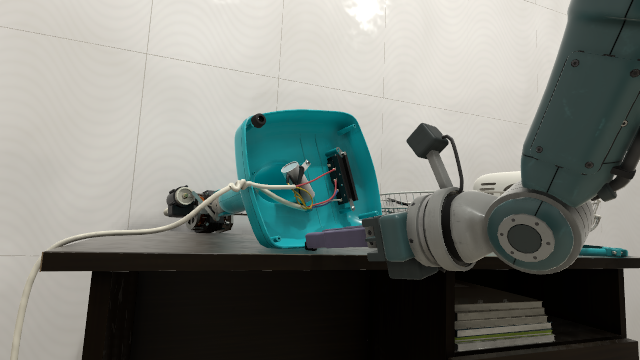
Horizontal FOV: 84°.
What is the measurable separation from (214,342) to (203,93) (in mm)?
539

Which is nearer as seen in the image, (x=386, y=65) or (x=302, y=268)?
(x=302, y=268)

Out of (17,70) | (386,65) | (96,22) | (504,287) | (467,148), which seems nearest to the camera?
(17,70)

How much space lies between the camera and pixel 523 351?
534 mm

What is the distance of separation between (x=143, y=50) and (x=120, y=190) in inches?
12.46

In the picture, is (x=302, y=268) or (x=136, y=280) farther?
(x=136, y=280)

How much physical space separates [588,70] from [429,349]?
1.505 feet

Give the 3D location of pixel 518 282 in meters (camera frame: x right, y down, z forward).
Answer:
(0.464, 0.240, 0.827)

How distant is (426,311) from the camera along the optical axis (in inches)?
21.35

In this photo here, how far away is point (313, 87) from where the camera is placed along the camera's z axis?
0.929 m

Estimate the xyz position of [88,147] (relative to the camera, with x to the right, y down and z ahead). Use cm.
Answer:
(-48.3, -6.8, 73.8)

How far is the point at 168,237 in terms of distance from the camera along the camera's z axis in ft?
1.863

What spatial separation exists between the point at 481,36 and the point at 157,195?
108.5 centimetres

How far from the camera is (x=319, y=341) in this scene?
26.27 inches

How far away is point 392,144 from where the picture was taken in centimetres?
99.9

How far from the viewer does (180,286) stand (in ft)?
1.943

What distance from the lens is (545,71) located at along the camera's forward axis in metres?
1.246

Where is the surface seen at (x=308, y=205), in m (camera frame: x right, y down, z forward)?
(-0.018, 0.039, 0.546)

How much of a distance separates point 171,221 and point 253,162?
385 mm

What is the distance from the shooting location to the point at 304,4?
942mm

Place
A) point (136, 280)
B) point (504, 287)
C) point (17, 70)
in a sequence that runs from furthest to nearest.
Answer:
point (504, 287) > point (17, 70) > point (136, 280)

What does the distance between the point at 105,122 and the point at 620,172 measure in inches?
33.25

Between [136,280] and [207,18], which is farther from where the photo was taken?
[207,18]
